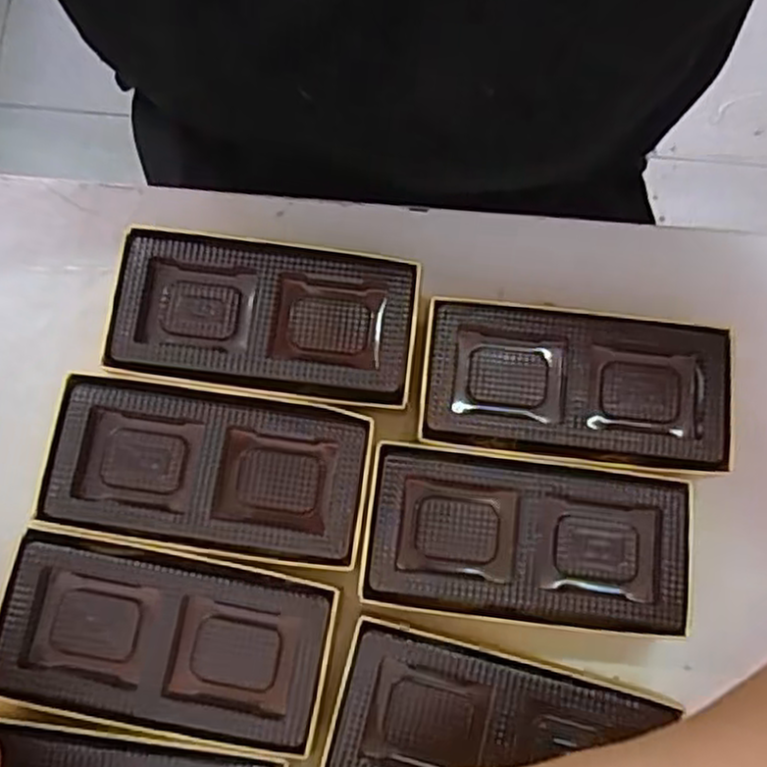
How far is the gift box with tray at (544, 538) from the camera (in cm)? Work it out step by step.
Endpoints: (370, 521), (689, 563)
Real size ≈ 11.9 cm
Apparent size = √((689 − 370)² + (563 − 521)²) = 322 px
Focal length ≈ 730 px
Distance = focal length × real size / apparent size = 730 × 11.9 / 322 = 27.0 cm
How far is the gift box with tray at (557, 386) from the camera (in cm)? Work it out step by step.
Endpoints: (423, 369), (731, 405)
Real size ≈ 12.0 cm
Apparent size = √((731 − 423)² + (405 − 369)²) = 310 px
Distance = focal length × real size / apparent size = 730 × 12.0 / 310 = 28.3 cm
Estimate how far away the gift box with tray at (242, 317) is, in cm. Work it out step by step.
Endpoints: (115, 292), (412, 337)
Real size ≈ 11.9 cm
Apparent size = √((412 − 115)² + (337 − 292)²) = 300 px
Distance = focal length × real size / apparent size = 730 × 11.9 / 300 = 29.0 cm
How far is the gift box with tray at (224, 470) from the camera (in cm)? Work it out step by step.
Endpoints: (49, 449), (362, 494)
Real size ≈ 12.0 cm
Apparent size = √((362 − 49)² + (494 − 449)²) = 316 px
Distance = focal length × real size / apparent size = 730 × 12.0 / 316 = 27.7 cm
